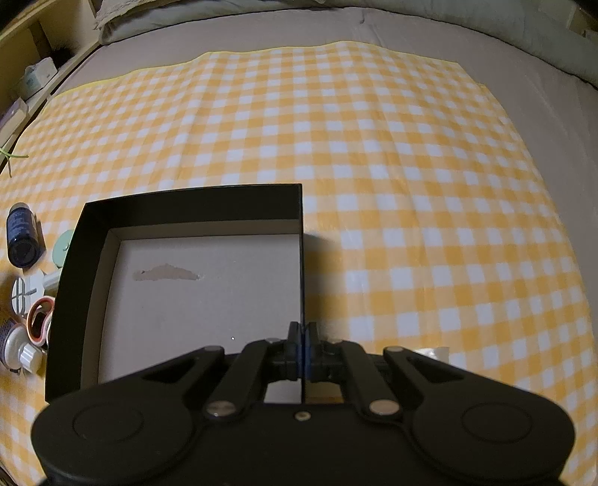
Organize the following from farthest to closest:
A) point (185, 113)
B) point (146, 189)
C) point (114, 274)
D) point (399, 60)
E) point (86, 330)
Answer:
point (399, 60), point (185, 113), point (146, 189), point (114, 274), point (86, 330)

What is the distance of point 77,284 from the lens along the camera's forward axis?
0.18 meters

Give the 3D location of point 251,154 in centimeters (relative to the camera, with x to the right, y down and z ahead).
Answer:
(-6.1, -12.0, 29.7)

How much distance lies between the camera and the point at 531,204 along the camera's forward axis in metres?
0.27

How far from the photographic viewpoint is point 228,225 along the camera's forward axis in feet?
0.77

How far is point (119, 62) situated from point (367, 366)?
31.44 inches

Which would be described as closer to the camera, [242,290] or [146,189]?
[242,290]

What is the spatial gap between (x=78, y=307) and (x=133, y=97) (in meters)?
0.41

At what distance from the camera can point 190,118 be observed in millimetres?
330

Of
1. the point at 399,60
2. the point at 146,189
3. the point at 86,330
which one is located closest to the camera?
the point at 86,330

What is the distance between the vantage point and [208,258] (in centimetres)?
24.0

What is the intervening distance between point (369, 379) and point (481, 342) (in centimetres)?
19.8

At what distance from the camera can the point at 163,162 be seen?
11.83 inches

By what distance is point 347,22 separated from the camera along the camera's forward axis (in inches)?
19.03

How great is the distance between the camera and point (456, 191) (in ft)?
0.89

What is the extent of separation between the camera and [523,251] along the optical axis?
240 mm

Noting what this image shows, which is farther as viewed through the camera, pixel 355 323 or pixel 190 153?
pixel 190 153

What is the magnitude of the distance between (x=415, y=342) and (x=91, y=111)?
0.63 metres

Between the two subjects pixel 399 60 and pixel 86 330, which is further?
pixel 399 60

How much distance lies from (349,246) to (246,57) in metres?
0.42

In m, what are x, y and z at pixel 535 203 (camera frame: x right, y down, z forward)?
(0.303, -0.075, 0.267)

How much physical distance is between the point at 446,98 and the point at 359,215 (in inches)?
11.58

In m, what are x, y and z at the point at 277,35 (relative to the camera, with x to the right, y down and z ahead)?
(-0.058, -0.479, 0.450)
